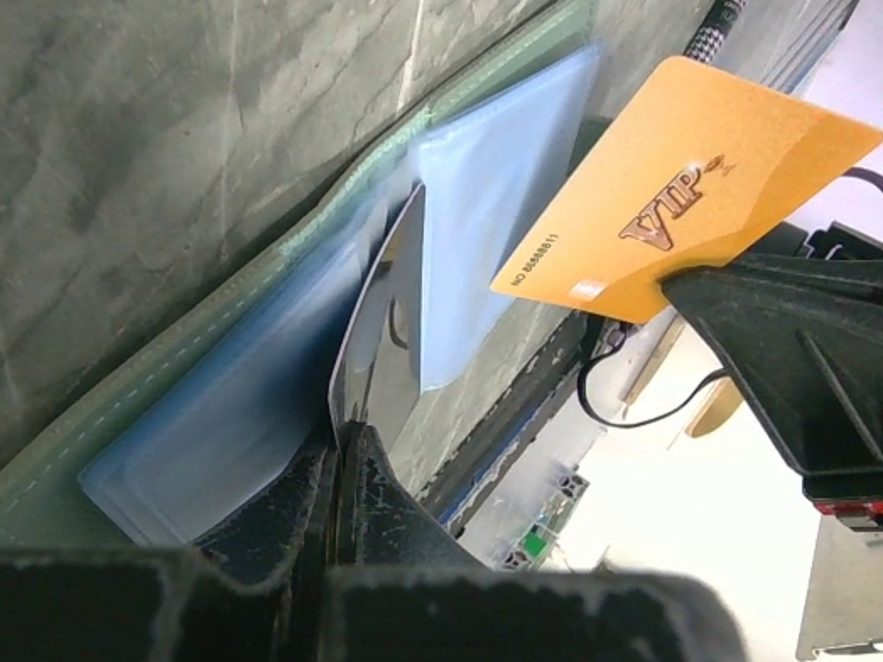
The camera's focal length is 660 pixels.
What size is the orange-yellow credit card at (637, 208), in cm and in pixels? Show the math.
True span ≈ 8.3 cm
Edge pixels: (527, 296), (781, 95)
Span in pixels = √((781 - 527)² + (296 - 95)²) = 324 px
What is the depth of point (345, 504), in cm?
9.5
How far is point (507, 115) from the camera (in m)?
0.14
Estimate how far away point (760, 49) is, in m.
0.34
